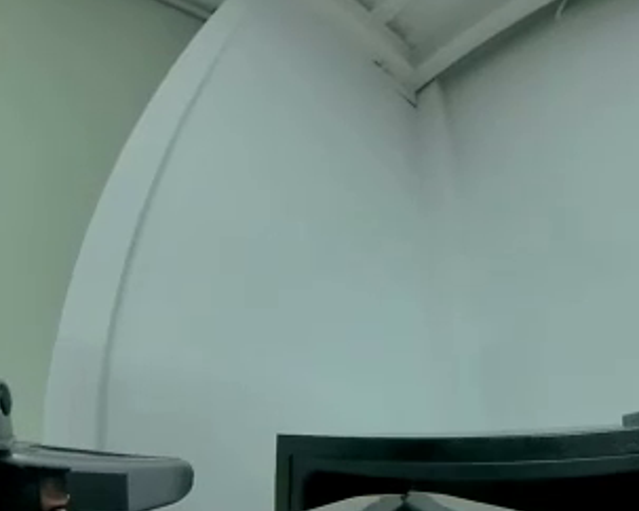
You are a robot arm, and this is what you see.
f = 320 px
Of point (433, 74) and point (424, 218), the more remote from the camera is point (433, 74).
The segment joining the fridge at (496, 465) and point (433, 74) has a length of 181.6 cm.
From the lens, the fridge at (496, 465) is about 17.8 cm away.
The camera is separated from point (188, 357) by 63.0 cm.
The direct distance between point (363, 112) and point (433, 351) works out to 96.7 cm.
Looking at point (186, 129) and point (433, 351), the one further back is point (433, 351).
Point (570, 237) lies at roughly 77.6 cm from the camera.
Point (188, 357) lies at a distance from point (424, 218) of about 97.9 cm.
